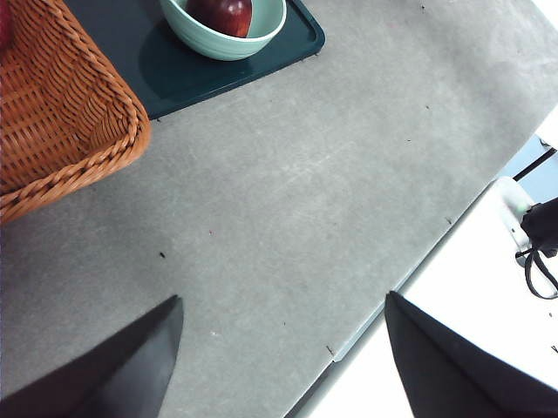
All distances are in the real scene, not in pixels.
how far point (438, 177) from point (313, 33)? 23 centimeters
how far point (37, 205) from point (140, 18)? 23 centimeters
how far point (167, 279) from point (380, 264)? 20 centimeters
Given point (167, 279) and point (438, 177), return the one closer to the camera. point (167, 279)
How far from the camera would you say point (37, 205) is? 23 centimeters
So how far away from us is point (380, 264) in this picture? 39 centimeters
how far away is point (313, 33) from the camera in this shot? 47 centimeters
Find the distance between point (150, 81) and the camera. 36 centimeters
